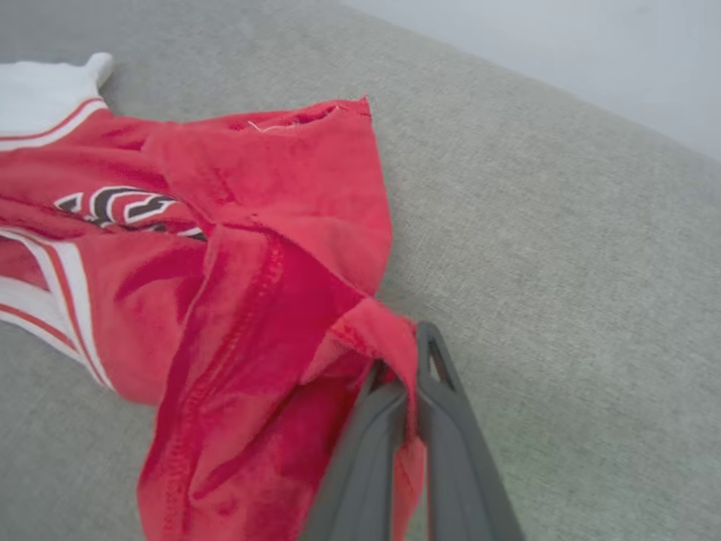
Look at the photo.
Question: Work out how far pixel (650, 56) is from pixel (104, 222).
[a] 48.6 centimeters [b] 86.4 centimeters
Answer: [a]

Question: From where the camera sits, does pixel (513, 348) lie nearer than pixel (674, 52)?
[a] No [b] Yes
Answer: [b]

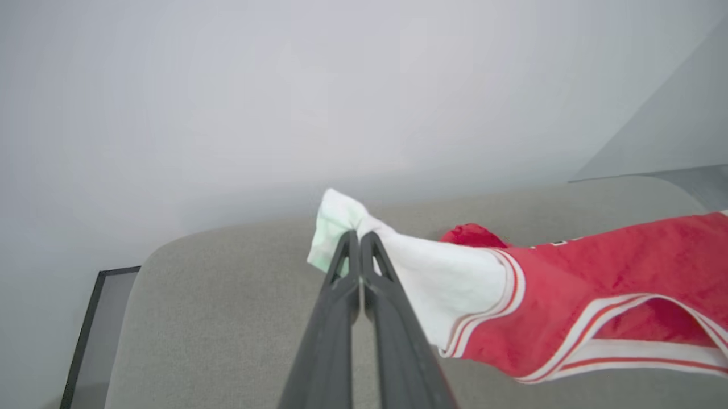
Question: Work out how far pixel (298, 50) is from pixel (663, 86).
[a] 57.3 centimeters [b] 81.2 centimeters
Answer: [b]

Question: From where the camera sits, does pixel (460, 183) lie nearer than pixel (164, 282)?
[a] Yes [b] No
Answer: [b]

